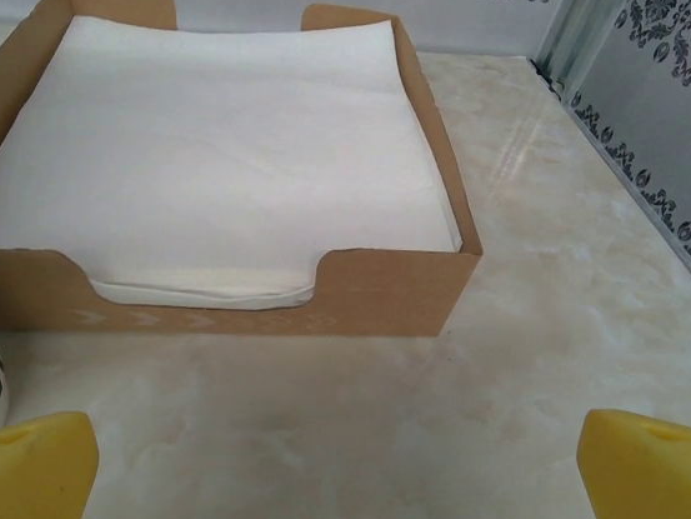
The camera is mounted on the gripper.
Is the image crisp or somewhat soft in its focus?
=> Somewhat soft
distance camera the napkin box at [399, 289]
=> 7.8 inches.
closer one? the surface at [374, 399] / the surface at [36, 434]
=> The surface at [36, 434].
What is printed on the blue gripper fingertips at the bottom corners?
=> The gripper fingertips are yellow, not blue, and no printing can be seen on them.
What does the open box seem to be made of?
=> It seems to be made of cardboard.
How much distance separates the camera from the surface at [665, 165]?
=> 15.0 inches.
